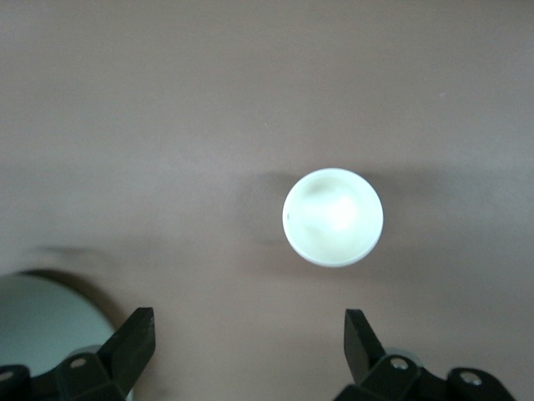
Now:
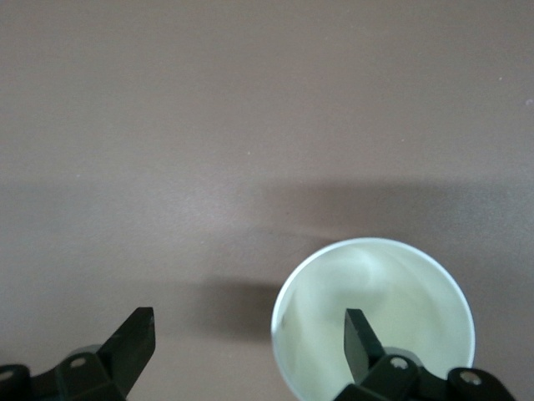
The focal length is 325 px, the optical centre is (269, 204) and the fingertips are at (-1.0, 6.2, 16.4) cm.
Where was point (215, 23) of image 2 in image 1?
[240, 35]
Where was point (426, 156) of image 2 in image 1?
[378, 127]
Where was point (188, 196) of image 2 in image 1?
[225, 152]
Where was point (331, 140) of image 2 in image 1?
[319, 116]
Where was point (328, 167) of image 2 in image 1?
[317, 133]
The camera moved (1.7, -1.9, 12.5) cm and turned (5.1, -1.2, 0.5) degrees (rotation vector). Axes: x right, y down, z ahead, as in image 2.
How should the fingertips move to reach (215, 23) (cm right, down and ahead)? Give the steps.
Match in image 1: (240, 35)
Lens distortion: small
Corrected for the turn = (240, 35) rotated by (-5.1, 1.2, -0.5) degrees = (247, 71)
Parallax in y = 71 − 23 = 48 px
Pixels from centre = 71 − 204 = -133 px
Depth = (focal length × move down − pixels from centre × move ahead) / parallax = (325 × (-1.9) − (-133) × 12.5) / 48 = (-617.5 − (-1662.5)) / 48 = 1045 / 48 = 21.8 cm
Right of the camera = (x − centre x) × depth / focal length = (215 − 269) × 21.8 / 325 = -3.6 cm
Down from the camera = (y − centre y) × depth / focal length = (23 − 204) × 21.8 / 325 = -12.1 cm
From the fingertips = (right, down, depth) − fingertips = (-3.6, -12.1, 21.8) − (-1.0, 6.2, 16.4) = (-2.6, -18.3, 5.4) cm
If I closed now, would that point be between the fingertips? no
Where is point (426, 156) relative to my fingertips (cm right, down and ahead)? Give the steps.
Match in image 1: (378, 127)
Lens distortion: small
Corrected for the turn = (378, 127) rotated by (-5.1, 1.2, -0.5) degrees = (383, 156)
Parallax in x = 383 − 426 = -43 px
Pixels from centre = 383 − 269 = 114 px
Depth = (focal length × move right − pixels from centre × move ahead) / parallax = (325 × 1.7 − 114 × 12.5) / (-43) = (552.5 − 1425) / (-43) = -872.5 / (-43) = 20.3 cm
Right of the camera = (x − centre x) × depth / focal length = (426 − 269) × 20.3 / 325 = 9.8 cm
Down from the camera = (y − centre y) × depth / focal length = (156 − 204) × 20.3 / 325 = -3.0 cm
From the fingertips = (right, down, depth) − fingertips = (9.8, -3.0, 20.3) − (-1.0, 6.2, 16.4) = (10.8, -9.2, 3.9) cm
If I closed now, would that point be between the fingertips? no
